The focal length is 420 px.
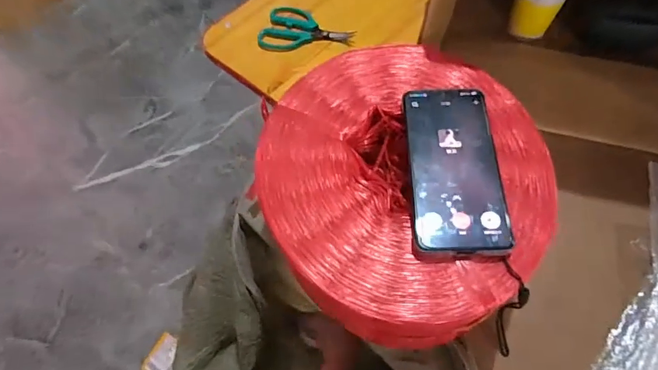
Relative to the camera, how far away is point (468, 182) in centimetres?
35.2

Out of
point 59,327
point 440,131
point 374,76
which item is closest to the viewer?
point 440,131

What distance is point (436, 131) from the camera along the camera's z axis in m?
0.381

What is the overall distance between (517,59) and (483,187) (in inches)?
18.35

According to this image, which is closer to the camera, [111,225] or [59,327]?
[59,327]

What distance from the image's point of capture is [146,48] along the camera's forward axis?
5.782 feet

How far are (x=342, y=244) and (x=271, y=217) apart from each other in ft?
0.212

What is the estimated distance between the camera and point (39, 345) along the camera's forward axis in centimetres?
115.3

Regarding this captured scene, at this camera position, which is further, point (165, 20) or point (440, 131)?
point (165, 20)

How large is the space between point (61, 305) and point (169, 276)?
0.995 ft

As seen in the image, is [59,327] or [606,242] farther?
[59,327]

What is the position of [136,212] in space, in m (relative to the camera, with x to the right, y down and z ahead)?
(-0.628, 0.091, 1.363)

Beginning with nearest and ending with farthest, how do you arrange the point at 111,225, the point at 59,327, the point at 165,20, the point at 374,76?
the point at 374,76
the point at 59,327
the point at 111,225
the point at 165,20

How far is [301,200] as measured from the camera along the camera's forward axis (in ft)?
1.209

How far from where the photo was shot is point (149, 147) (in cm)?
157.7

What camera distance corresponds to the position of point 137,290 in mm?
1257

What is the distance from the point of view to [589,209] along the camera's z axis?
1.607ft

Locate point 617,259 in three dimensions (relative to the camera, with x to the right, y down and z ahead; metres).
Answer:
(0.318, 0.083, 0.460)

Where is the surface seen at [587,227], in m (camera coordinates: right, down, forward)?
(0.302, 0.049, 0.486)

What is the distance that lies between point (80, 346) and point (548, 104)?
129.9 cm

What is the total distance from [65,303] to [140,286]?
0.208m

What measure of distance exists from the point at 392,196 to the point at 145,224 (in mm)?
1183

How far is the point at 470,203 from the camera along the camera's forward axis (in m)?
0.342
